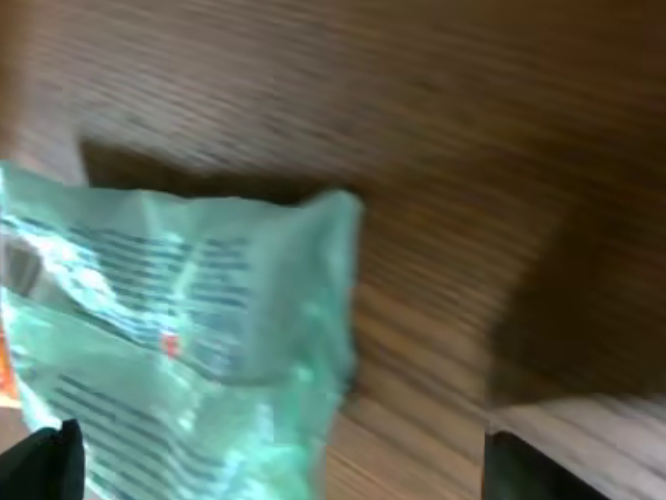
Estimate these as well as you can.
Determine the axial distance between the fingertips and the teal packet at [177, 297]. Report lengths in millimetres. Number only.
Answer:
31
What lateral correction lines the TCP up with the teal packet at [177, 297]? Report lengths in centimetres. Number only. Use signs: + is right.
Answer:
-2.0
